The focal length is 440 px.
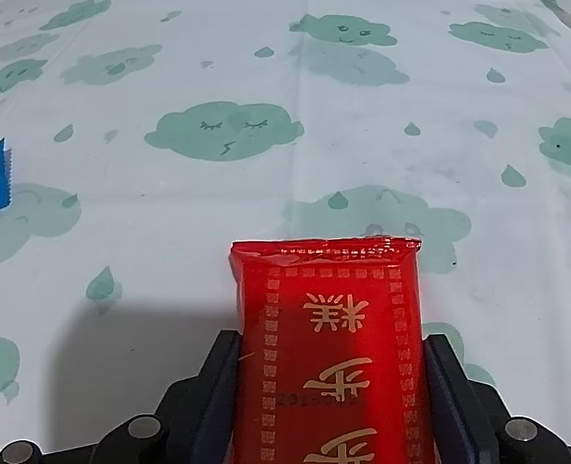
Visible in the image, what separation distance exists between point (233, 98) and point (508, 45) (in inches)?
7.28

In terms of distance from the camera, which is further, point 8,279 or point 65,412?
point 8,279

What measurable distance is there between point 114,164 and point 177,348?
0.317ft

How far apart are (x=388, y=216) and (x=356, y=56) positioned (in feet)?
0.396

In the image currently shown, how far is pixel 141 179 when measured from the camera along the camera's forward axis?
0.593 ft

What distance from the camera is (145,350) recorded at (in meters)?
0.132

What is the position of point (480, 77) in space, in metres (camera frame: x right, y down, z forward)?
(0.108, -0.088, 0.220)

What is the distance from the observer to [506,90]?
212 mm

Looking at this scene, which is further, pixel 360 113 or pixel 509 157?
pixel 360 113

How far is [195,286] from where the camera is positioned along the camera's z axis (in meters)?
0.146

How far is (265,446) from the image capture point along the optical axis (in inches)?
3.70

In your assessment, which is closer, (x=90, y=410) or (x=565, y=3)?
(x=90, y=410)

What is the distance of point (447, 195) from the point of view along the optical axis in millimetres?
165

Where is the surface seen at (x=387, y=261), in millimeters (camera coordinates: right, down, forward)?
(30, 9, 130)

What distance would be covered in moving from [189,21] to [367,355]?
0.264 meters

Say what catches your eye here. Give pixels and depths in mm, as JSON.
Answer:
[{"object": "cloud-print tablecloth", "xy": [401, 102], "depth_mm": 205}]

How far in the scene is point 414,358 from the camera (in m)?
0.107

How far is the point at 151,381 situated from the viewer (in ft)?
0.411
